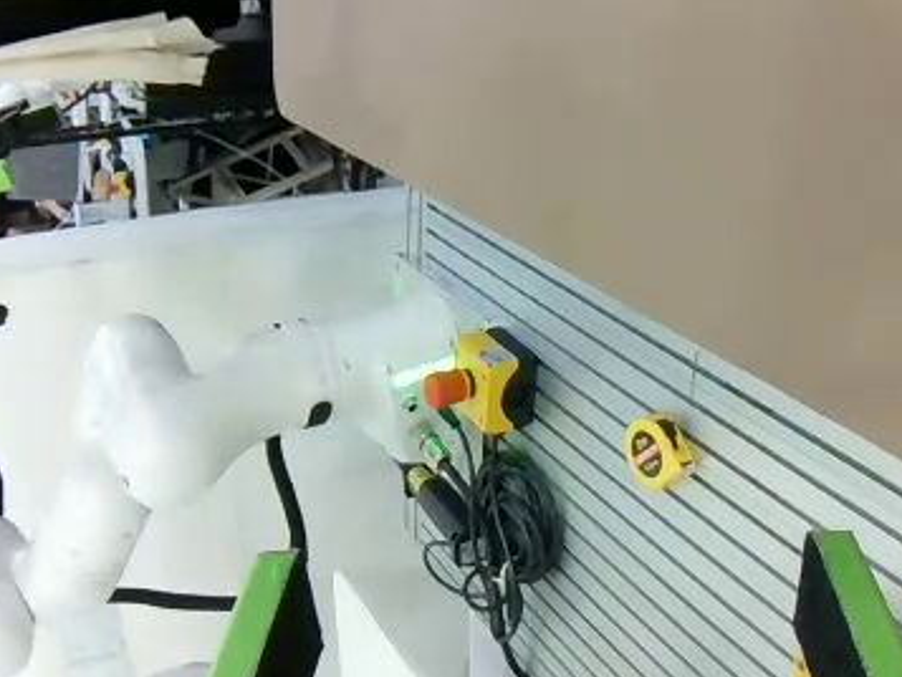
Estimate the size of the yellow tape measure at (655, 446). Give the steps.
Physical span ≈ 5.7 cm
Opposite edges: (642, 419), (674, 483)
Span in the image = √((674 − 642)² + (483 − 419)²) = 72 px
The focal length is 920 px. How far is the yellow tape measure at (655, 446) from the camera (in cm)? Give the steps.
Depth = focal length × physical span / span in the image = 920 × 5.7 / 72 = 72.8 cm
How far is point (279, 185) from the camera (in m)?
3.657
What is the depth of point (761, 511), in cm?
66.3
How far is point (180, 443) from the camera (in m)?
0.837
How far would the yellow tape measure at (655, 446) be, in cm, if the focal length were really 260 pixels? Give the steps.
Depth = focal length × physical span / span in the image = 260 × 5.7 / 72 = 20.6 cm
